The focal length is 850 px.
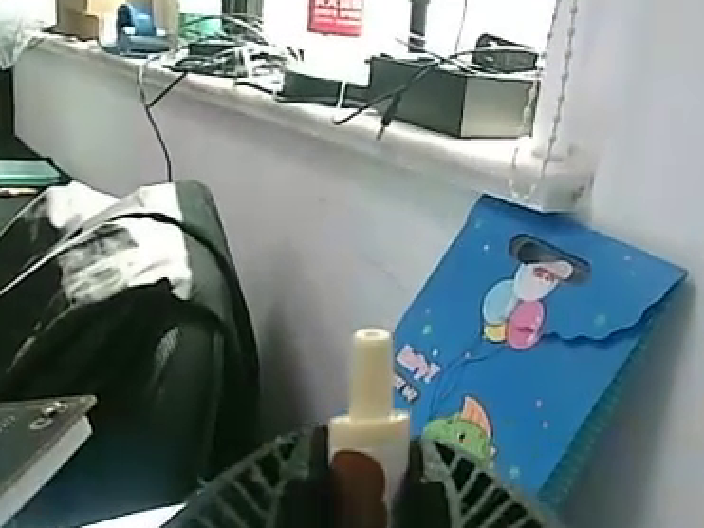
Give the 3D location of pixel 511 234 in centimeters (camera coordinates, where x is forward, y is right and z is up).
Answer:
(60.8, 11.4, 2.1)

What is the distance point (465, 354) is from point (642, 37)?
0.782 ft

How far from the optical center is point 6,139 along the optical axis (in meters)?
1.94

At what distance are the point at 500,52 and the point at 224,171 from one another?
17.26 inches

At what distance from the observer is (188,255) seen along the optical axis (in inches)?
32.24

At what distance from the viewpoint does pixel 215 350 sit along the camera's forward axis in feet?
2.56

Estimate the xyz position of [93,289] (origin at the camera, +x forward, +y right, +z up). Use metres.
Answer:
(0.786, -0.228, -0.023)

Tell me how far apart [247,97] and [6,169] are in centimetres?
85.8

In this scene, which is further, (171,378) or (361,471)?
(171,378)

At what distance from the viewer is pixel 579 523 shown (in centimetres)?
58.7

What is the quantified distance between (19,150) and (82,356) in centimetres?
118.8

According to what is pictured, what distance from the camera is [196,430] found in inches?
30.22

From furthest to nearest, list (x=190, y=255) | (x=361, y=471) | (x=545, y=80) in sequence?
(x=190, y=255) > (x=545, y=80) > (x=361, y=471)

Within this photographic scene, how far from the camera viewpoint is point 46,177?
164.7cm

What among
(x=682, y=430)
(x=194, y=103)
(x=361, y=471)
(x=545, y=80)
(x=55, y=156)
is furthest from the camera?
(x=55, y=156)

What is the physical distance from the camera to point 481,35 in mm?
796

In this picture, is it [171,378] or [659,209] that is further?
[171,378]

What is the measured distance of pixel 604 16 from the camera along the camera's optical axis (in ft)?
1.84

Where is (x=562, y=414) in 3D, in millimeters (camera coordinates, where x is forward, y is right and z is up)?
(512, 128, -92)

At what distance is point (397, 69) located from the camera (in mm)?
780

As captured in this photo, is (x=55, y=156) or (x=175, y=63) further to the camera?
(x=55, y=156)

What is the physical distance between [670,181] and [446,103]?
9.86 inches
